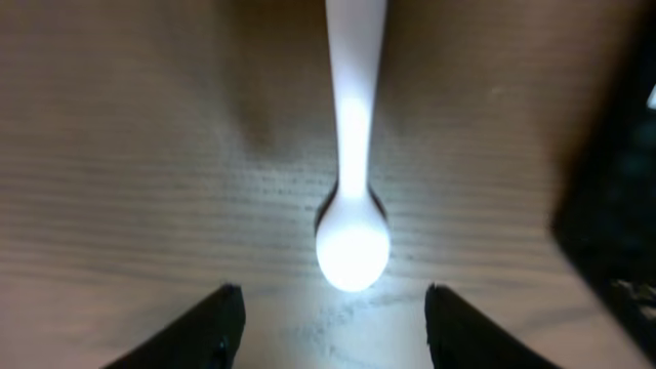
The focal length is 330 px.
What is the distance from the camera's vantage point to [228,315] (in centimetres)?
8.3

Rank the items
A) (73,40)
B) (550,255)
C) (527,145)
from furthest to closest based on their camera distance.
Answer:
(550,255) > (527,145) > (73,40)

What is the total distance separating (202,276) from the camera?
0.159m

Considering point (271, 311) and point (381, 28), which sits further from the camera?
point (271, 311)

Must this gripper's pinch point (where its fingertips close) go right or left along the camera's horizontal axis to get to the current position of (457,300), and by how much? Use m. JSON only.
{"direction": "right", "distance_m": 0.032}

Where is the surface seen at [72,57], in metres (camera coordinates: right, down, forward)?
(-0.092, -0.045, 0.117)

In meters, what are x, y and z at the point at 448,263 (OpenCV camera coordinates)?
(0.057, 0.038, 0.160)

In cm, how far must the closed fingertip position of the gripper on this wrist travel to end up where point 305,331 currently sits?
9.2

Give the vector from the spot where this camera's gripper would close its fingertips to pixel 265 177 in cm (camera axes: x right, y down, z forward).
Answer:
(-2.6, -3.7, 4.3)

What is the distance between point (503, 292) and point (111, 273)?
19.3 cm

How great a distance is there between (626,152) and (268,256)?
151mm

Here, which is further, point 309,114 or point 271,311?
point 271,311

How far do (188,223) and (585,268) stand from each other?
0.172 m

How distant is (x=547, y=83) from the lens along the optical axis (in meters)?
0.125

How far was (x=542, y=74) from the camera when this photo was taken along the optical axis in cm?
12.4

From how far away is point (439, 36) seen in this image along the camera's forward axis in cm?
11.8

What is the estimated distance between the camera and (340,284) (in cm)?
15.5

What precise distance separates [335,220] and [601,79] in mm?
117

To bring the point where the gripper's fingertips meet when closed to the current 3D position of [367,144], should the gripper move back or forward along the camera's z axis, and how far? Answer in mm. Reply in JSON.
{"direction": "forward", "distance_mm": 37}

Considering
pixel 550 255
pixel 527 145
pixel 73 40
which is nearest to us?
pixel 73 40

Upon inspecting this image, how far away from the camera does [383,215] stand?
0.148m

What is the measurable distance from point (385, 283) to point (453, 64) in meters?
0.103

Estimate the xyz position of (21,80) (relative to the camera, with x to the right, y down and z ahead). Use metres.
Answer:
(-0.112, -0.038, 0.120)

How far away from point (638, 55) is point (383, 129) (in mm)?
96

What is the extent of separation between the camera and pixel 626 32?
0.119m

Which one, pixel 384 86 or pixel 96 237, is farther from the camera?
pixel 96 237

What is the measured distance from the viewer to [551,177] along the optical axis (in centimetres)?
14.2
